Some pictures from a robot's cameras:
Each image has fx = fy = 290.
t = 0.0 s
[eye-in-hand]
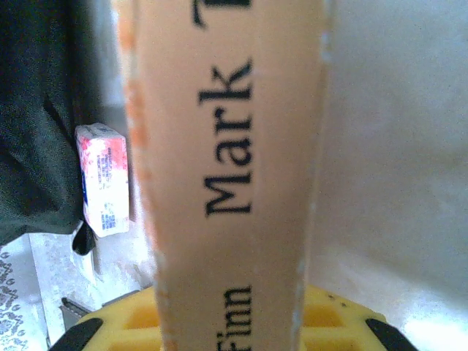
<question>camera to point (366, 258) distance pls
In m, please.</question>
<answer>0.103</answer>
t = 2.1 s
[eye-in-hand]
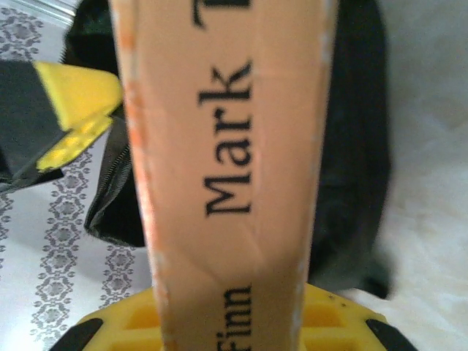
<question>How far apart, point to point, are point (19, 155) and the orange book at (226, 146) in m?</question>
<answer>0.137</answer>
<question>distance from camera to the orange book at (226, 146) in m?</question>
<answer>0.050</answer>
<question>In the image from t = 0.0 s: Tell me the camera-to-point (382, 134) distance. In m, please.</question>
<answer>0.093</answer>
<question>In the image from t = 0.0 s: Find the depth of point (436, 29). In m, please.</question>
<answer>0.079</answer>
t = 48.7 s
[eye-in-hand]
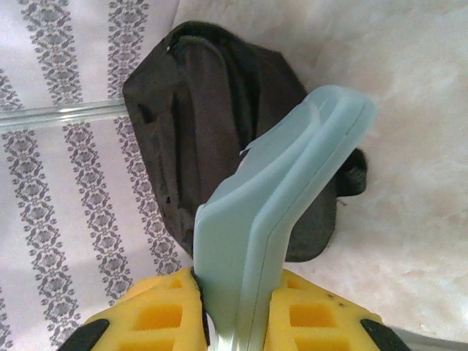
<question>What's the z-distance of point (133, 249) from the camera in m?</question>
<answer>0.777</answer>
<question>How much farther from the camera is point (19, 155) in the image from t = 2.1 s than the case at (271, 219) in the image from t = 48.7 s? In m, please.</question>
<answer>0.069</answer>
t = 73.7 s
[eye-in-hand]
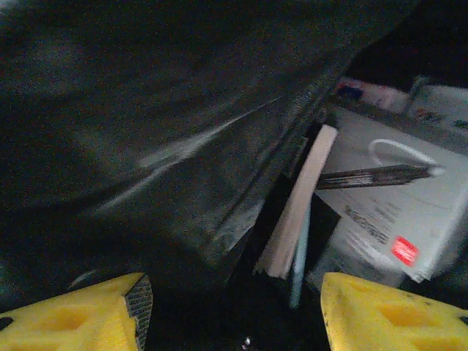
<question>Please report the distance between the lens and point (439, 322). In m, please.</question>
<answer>0.061</answer>
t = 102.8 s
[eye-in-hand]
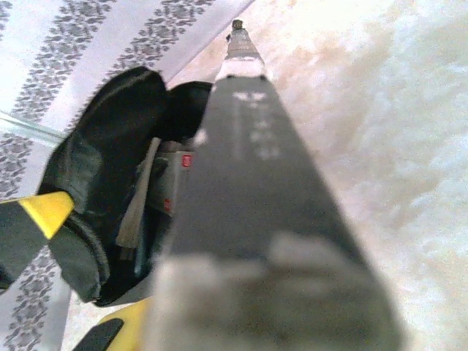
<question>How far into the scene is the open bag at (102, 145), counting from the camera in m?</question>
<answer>0.250</answer>
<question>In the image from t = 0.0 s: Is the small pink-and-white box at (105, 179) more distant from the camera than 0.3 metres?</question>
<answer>no</answer>
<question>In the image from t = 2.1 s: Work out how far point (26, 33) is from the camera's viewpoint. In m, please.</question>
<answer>0.596</answer>
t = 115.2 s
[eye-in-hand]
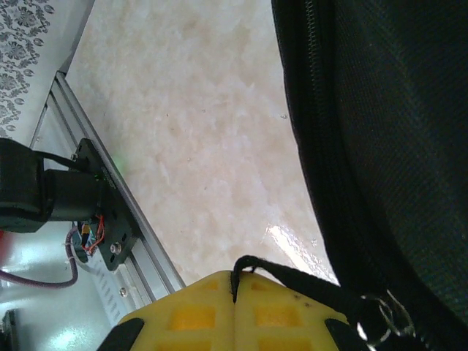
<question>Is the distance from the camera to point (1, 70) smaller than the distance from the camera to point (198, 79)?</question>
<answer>no</answer>
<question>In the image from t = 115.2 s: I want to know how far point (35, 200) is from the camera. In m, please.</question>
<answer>0.289</answer>
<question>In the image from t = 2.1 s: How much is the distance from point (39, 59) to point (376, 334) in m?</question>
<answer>0.767</answer>
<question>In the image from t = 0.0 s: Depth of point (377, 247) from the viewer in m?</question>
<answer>0.100</answer>
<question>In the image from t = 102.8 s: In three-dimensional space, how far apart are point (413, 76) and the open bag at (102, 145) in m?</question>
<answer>0.293</answer>
